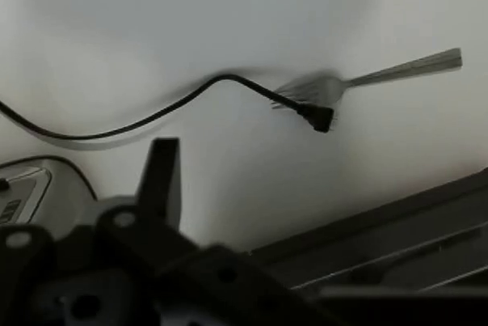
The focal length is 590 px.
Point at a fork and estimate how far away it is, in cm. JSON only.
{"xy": [320, 87], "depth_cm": 60.0}
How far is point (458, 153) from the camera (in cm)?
64.2
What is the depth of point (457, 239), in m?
0.57
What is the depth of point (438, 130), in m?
0.63
